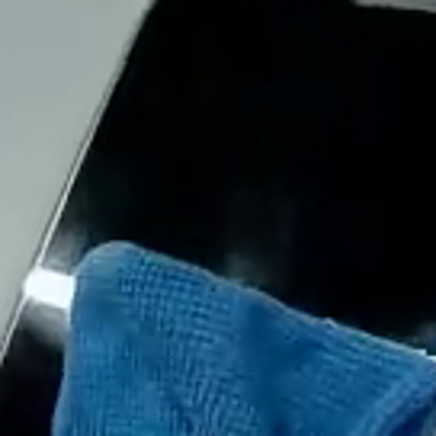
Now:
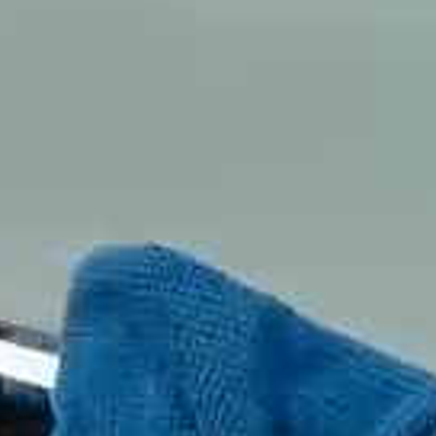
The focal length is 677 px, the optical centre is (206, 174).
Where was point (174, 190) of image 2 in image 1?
out of view
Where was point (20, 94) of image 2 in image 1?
out of view
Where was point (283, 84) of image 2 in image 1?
out of view
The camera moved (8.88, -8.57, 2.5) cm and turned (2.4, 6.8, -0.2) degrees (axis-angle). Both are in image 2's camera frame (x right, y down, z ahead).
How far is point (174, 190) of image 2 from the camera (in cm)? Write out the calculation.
In image 1: out of view, so can't triangulate
Depth by eye ≈ 17.6 cm
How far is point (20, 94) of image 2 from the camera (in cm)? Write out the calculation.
In image 1: out of view, so can't triangulate
Depth by eye ≈ 20.6 cm
